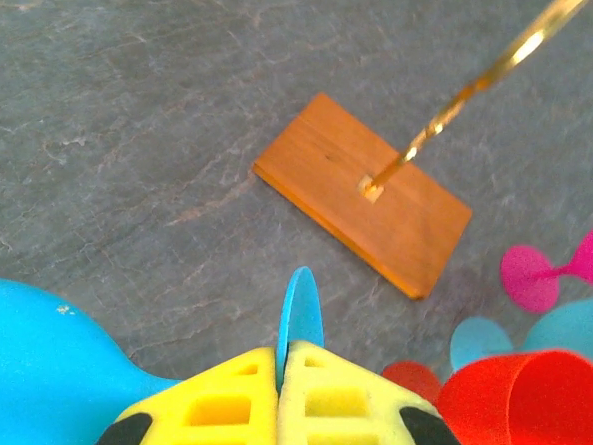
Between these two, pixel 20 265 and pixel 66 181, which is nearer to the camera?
pixel 20 265

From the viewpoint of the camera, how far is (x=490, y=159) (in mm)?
493

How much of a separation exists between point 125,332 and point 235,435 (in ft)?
0.97

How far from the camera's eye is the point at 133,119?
381mm

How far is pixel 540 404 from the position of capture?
0.862 ft

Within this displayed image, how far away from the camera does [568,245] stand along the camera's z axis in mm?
481

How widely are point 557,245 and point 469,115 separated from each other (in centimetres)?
19.0

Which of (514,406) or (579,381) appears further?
(514,406)

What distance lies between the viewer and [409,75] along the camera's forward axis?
0.50 meters

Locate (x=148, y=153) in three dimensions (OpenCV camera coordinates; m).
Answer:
(-0.143, -0.067, 0.374)

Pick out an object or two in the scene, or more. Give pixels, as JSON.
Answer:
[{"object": "wine glass", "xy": [300, 313]}]

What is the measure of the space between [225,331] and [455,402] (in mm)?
187

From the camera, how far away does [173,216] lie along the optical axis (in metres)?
0.36

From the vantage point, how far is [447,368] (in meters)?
0.39

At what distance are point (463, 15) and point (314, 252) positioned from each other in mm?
442

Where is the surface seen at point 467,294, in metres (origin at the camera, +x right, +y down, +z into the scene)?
(0.180, 0.076, 0.420)

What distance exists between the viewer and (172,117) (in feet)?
1.29

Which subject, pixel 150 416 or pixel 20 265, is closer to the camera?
pixel 150 416
